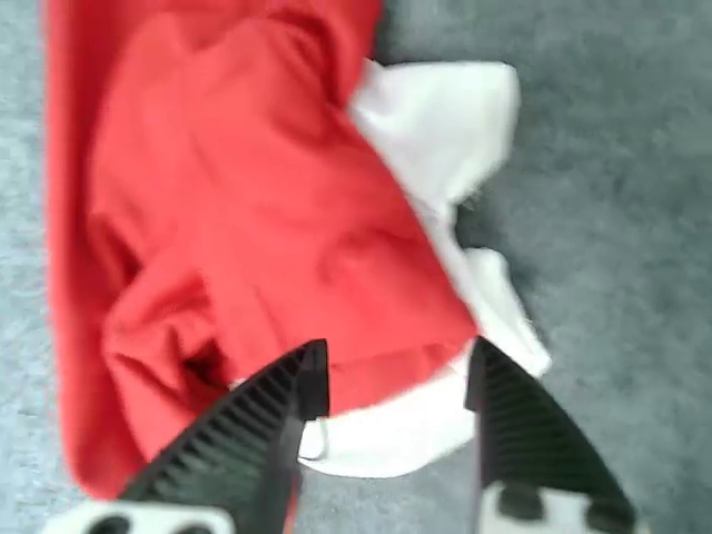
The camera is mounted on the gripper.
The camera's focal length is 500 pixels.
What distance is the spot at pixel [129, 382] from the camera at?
Somewhere near 18.6 centimeters.

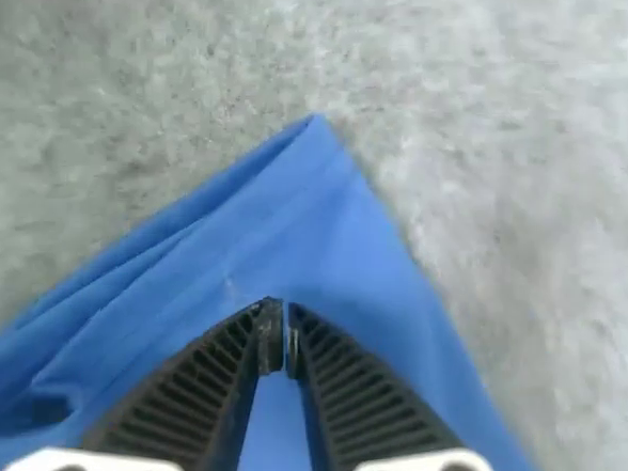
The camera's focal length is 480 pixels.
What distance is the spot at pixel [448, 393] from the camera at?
Somewhere near 14.7 centimeters.

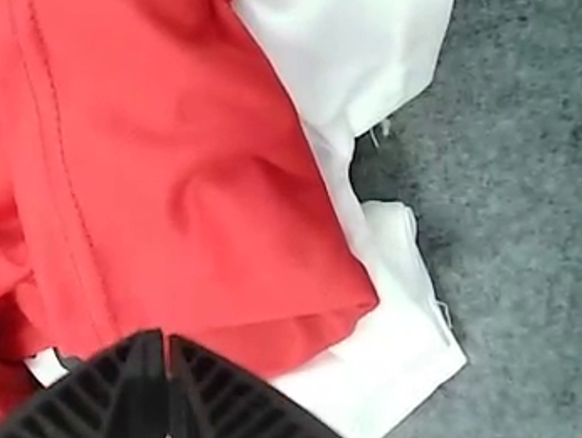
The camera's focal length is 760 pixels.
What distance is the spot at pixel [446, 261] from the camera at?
Somewhere near 25.4 centimeters.

